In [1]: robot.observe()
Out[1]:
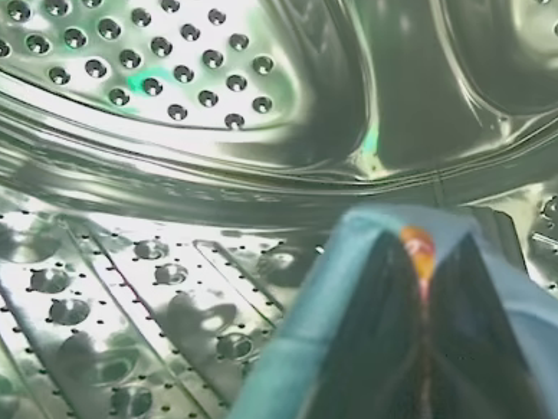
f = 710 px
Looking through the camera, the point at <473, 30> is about 310 mm away.
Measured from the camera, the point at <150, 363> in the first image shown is 304 mm away.
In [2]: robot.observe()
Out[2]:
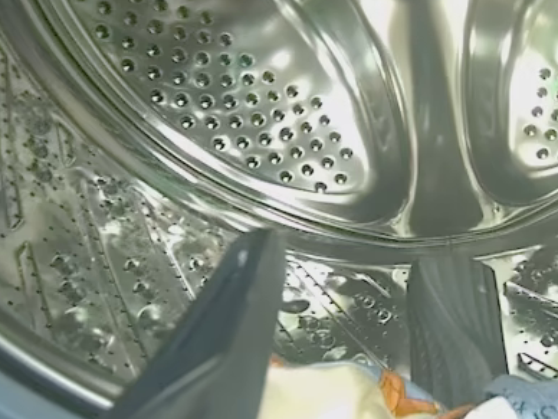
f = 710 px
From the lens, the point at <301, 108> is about 515 mm away.
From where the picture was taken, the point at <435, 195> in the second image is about 525 mm away.
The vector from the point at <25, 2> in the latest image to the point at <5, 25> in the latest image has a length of 23 mm.
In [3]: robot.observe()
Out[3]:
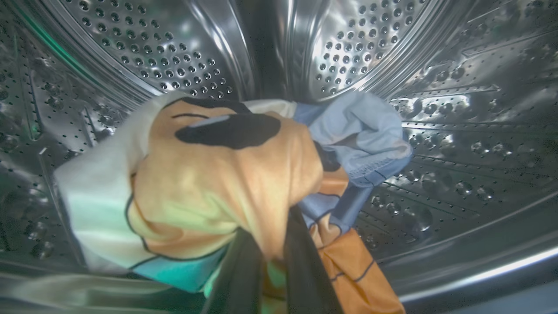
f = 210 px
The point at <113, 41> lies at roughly 260 mm from the camera.
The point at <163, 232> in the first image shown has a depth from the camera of 356 mm.
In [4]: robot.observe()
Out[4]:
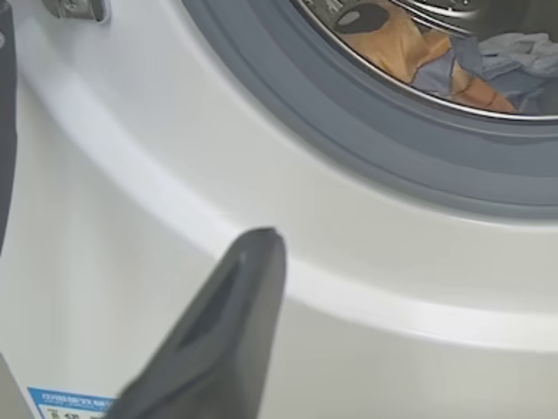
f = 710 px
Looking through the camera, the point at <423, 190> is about 353 mm away.
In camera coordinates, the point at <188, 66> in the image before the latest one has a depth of 292 mm.
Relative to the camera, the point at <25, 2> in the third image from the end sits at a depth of 487 mm.
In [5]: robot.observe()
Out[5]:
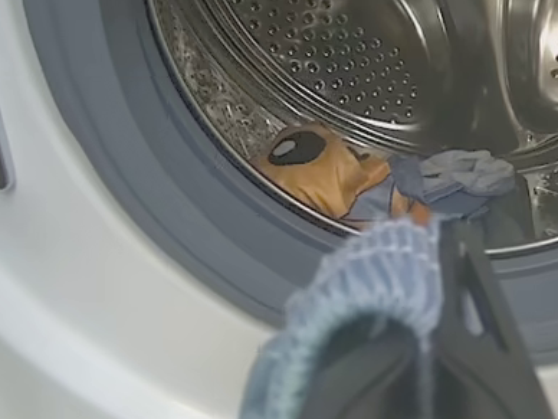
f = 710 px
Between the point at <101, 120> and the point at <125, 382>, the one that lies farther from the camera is the point at <125, 382>.
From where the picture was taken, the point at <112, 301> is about 363 mm away.
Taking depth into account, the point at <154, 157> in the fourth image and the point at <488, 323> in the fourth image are 200 mm apart.
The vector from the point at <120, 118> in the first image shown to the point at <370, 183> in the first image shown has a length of 128 mm.
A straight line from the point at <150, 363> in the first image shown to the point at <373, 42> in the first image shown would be 164 mm long.
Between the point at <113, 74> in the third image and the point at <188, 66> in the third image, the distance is 103 mm.
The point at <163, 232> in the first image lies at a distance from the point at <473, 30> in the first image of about 175 mm.
